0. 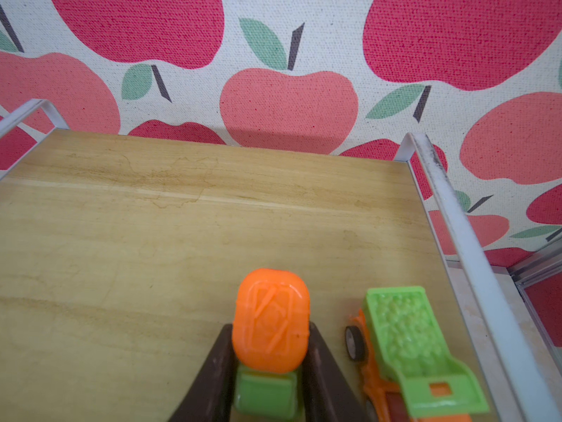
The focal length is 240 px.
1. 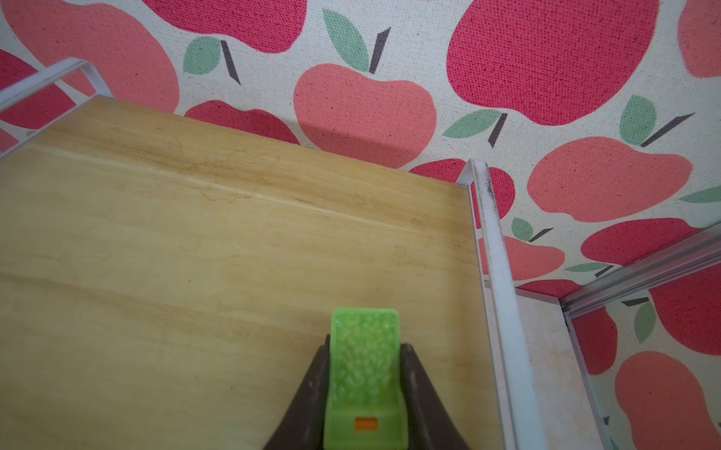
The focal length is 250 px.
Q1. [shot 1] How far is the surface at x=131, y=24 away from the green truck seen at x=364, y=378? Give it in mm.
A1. 419

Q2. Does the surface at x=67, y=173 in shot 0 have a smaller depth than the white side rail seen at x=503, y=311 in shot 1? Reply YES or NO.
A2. NO

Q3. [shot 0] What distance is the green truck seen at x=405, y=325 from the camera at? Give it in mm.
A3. 91

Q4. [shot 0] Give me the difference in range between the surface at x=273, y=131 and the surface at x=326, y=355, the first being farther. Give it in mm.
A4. 268

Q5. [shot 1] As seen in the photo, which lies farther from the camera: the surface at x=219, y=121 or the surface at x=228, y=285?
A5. surface at x=219, y=121

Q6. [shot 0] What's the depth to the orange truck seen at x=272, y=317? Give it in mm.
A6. 77

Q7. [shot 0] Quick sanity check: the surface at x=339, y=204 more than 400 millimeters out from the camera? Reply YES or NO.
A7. NO

